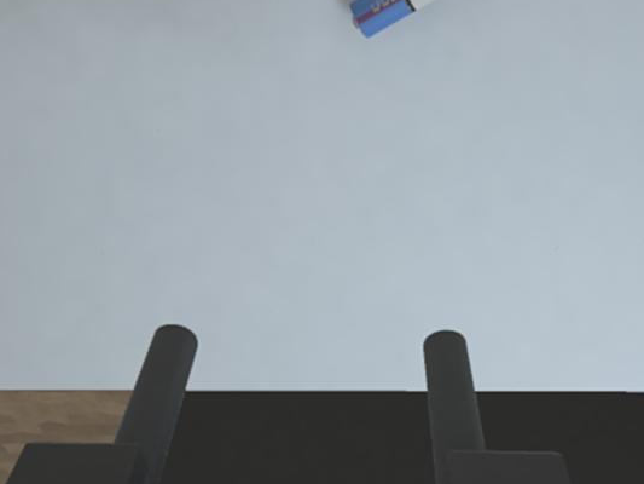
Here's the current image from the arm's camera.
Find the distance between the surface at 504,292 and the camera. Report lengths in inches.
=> 9.1 in
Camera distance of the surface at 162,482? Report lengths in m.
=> 0.608 m
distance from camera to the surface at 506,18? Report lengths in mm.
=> 167 mm
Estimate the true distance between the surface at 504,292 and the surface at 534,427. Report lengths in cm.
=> 45.1 cm
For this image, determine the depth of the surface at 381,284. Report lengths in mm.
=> 235 mm
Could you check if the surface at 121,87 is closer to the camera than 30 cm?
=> yep
